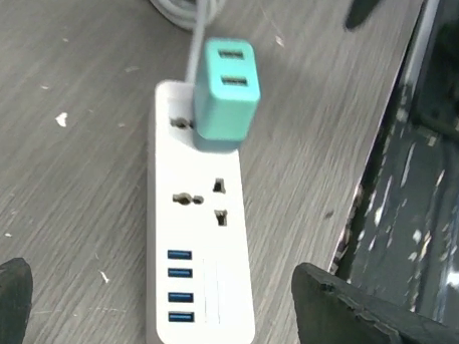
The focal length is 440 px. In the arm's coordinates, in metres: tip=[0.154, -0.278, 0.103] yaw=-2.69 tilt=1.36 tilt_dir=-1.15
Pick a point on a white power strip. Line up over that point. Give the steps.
White power strip: at (199, 322)
Spot straight below the gripper: (136, 331)
Gap right in the picture ≈ 0.027 m
Gap up in the picture ≈ -0.002 m
Picture right, in the arm's axes = (cos(yaw), sin(yaw)) = (cos(-2.69), sin(-2.69)) = (-0.900, -0.436)
Picture up, in the arm's axes = (-sin(yaw), cos(yaw)) = (0.436, -0.900)
Move = gap right × picture right + gap up × picture up = 0.027 × (-0.900, -0.436) + (-0.002) × (0.436, -0.900) = (-0.025, -0.010) m
New position = tip + move = (0.154, -0.278) + (-0.025, -0.010) = (0.129, -0.288) m
Length of the move = √((-0.025)² + (-0.010)²) = 0.027 m
Lined up already (within 0.02 m)? 0.027 ≥ 0.02, so no
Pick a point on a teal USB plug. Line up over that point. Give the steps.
Teal USB plug: at (226, 96)
Spot straight below the gripper: (136, 331)
Gap right in the picture ≈ 0.032 m
Gap up in the picture ≈ 0.093 m
Picture right, in the arm's axes = (cos(yaw), sin(yaw)) = (cos(-2.69), sin(-2.69)) = (-0.900, -0.436)
Picture up, in the arm's axes = (-sin(yaw), cos(yaw)) = (0.436, -0.900)
Move = gap right × picture right + gap up × picture up = 0.032 × (-0.900, -0.436) + 0.093 × (0.436, -0.900) = (0.012, -0.098) m
New position = tip + move = (0.154, -0.278) + (0.012, -0.098) = (0.166, -0.376) m
Length of the move = √(0.012² + (-0.098)²) = 0.099 m
Lined up already (within 0.02 m)? 0.099 ≥ 0.02, so no
